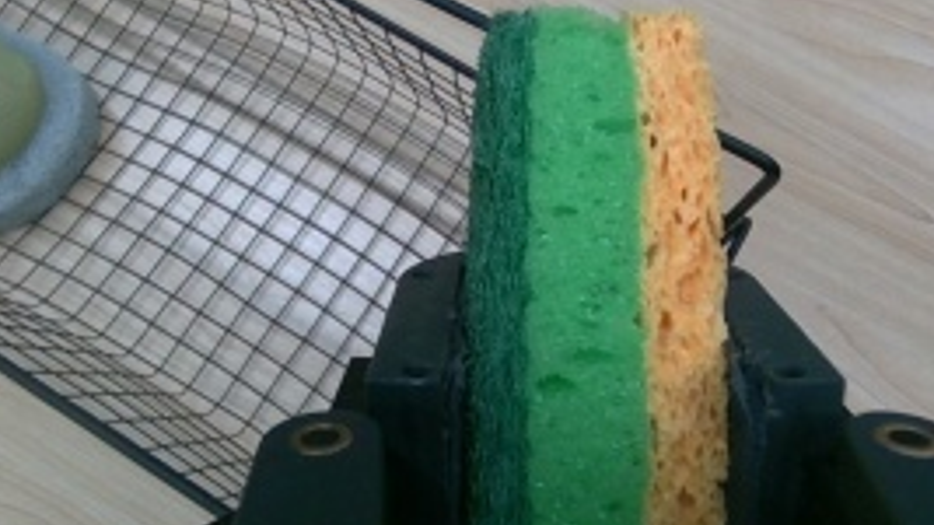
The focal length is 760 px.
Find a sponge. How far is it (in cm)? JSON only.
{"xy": [592, 253], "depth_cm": 7.5}
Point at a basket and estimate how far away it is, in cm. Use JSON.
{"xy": [176, 309], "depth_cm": 28.9}
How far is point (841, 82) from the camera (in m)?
0.324
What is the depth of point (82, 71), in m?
0.320
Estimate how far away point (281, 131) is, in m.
0.312
